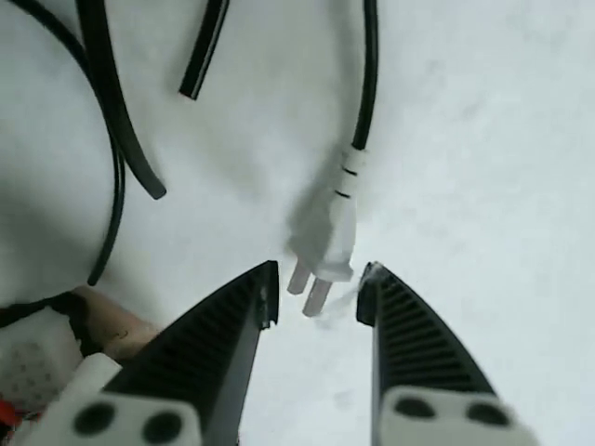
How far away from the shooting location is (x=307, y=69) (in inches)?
4.55

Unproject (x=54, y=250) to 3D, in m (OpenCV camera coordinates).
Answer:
(-0.087, 0.012, 0.155)

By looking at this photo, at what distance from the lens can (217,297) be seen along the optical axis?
0.114m

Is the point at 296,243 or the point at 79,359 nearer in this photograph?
the point at 296,243

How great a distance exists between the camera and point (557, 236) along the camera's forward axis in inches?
5.24

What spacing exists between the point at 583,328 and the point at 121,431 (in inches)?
6.05

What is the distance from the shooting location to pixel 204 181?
0.445ft

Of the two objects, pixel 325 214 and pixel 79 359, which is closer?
pixel 325 214

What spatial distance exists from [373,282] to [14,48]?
121mm

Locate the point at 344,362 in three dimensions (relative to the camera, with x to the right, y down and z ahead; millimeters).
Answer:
(21, 58, 170)

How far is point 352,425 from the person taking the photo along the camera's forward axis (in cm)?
18.8

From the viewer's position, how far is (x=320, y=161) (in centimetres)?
12.8

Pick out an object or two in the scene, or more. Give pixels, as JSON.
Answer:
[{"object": "central black cords", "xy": [372, 83]}]

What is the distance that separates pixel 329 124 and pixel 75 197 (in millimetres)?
88

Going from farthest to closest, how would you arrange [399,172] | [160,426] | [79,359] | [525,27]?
[79,359] → [399,172] → [525,27] → [160,426]

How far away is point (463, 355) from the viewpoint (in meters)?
0.091

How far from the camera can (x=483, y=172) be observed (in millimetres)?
125

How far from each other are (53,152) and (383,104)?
103 millimetres
